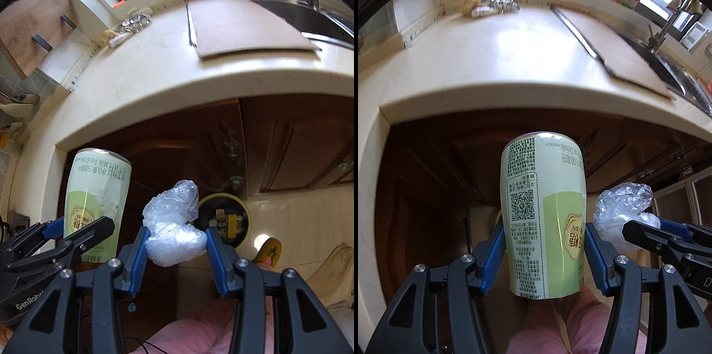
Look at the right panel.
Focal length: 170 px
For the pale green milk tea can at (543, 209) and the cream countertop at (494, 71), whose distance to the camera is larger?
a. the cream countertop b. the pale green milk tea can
a. the cream countertop
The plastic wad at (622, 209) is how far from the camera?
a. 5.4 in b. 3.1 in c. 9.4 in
a. 5.4 in
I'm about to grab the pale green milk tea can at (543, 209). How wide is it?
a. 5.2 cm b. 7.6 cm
a. 5.2 cm
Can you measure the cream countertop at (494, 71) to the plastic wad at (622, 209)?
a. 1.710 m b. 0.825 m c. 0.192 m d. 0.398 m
c. 0.192 m
